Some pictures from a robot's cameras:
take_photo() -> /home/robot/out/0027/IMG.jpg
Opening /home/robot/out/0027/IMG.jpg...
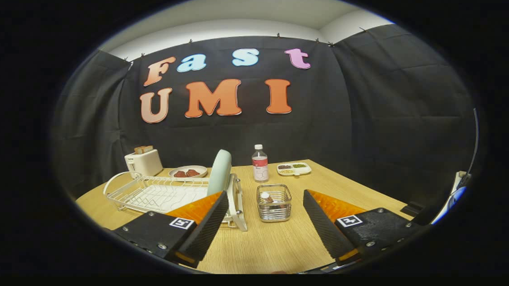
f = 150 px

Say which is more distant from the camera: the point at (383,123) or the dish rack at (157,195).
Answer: I'd go with the point at (383,123).
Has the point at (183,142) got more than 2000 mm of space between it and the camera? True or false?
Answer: False.
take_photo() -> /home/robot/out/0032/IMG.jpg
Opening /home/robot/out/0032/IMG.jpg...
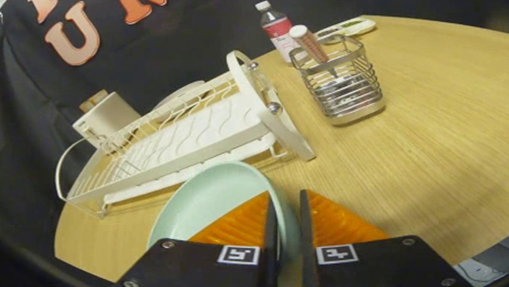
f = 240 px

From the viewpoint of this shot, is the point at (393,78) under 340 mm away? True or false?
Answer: True.
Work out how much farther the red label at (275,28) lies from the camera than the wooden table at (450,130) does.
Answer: Around 299 mm deeper.
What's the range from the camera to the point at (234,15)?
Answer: Approximately 686 mm.
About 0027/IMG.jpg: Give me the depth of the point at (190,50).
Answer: Roughly 757 mm.
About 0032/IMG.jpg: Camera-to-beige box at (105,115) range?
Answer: Roughly 578 mm.
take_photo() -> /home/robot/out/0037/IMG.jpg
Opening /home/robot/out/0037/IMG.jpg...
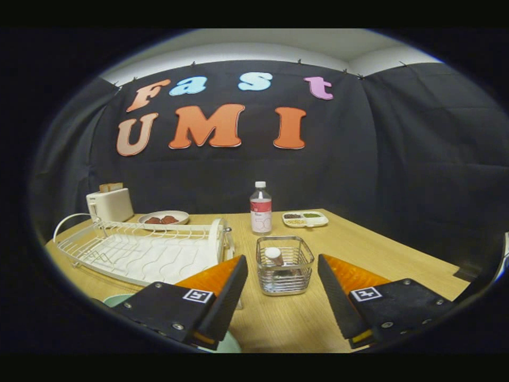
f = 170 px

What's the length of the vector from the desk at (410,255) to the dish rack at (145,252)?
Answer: roughly 624 mm
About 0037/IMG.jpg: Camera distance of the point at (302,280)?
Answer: 213 mm.
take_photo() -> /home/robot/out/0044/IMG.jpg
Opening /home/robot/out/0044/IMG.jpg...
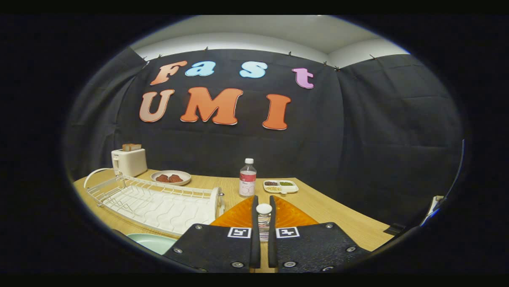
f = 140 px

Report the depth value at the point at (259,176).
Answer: Its depth is about 811 mm.
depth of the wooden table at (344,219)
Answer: It's about 295 mm away.
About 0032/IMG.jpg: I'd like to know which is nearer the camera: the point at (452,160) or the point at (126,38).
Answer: Going with the point at (452,160).
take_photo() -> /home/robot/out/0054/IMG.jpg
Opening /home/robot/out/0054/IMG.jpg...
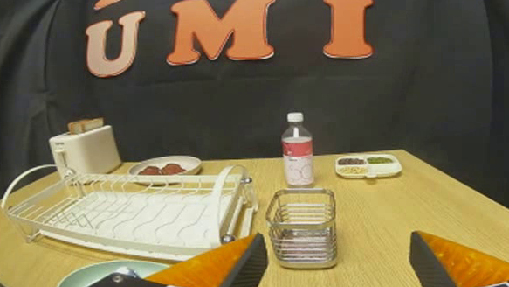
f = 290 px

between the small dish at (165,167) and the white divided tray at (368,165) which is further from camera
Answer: The small dish sits farther back.
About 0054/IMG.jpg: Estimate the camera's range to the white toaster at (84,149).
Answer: 657 mm, roughly.
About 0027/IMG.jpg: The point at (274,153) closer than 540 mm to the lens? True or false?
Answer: False.
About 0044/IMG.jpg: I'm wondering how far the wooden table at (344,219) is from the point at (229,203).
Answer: Roughly 397 mm in a straight line.
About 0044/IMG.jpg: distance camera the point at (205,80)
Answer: Looks like 746 mm.
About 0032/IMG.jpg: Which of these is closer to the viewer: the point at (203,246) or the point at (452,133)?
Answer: It looks like the point at (203,246) is nearer.
